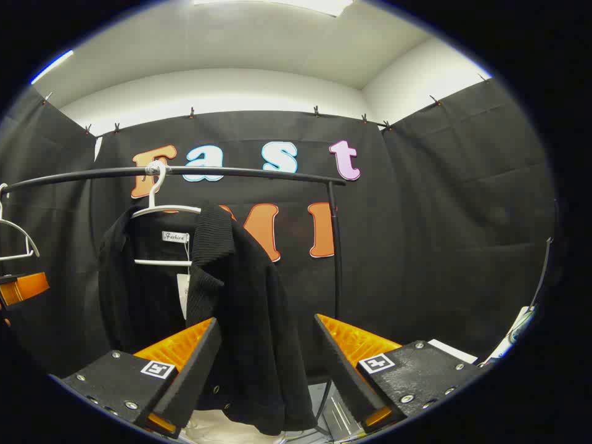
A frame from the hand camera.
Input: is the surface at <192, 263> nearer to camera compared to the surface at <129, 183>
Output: yes
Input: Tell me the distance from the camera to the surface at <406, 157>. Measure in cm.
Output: 134.0
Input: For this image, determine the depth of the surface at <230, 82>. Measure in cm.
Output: 122.5
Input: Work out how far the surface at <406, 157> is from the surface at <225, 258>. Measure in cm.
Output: 164.0
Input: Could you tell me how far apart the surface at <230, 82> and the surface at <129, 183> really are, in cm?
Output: 128.6
